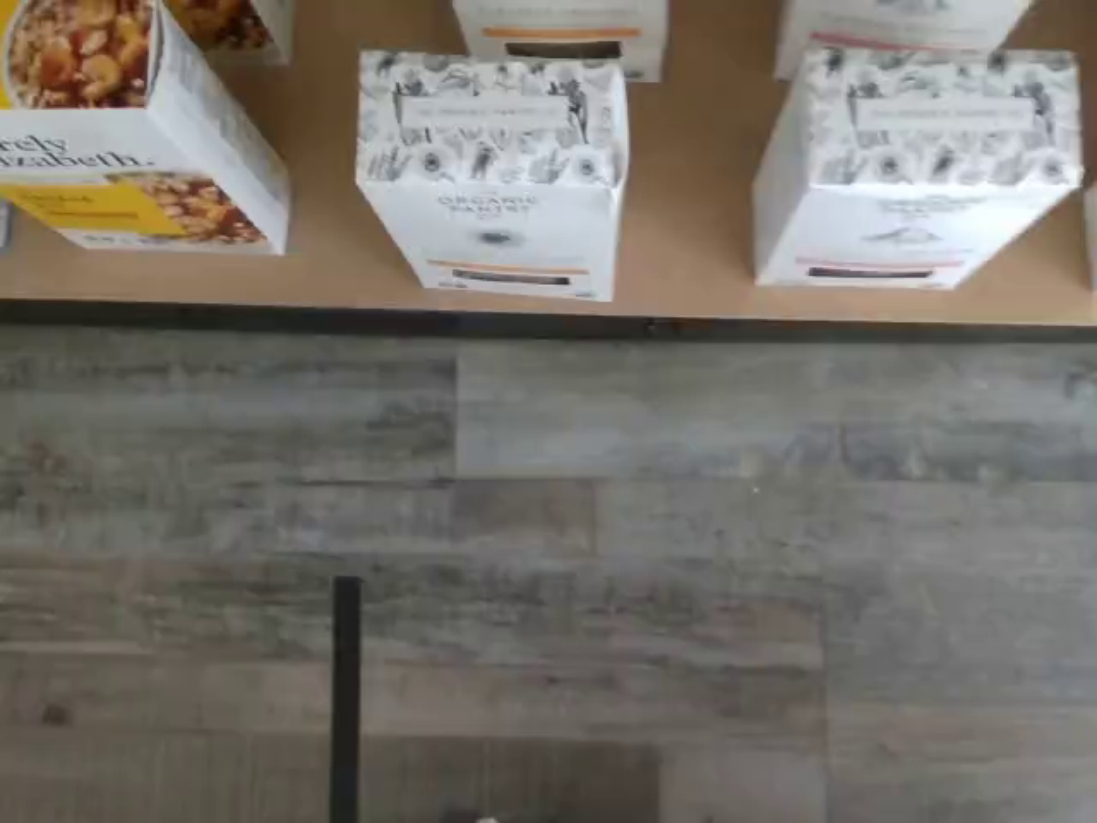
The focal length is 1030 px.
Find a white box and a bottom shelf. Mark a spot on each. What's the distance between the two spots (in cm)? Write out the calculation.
White box: pixel (494, 170), depth: about 47.1 cm
Bottom shelf: pixel (688, 258), depth: about 65.2 cm
Offset across the image: about 11.1 cm
Depth offset = 65.2 - 47.1 = 18.1 cm
Distance = sqrt(offset across the image^2 + depth offset^2) = sqrt(11.1^2 + 18.1^2) = 21.2 cm
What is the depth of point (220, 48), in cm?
65.9
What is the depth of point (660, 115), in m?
0.666
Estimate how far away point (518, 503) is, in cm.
70.5
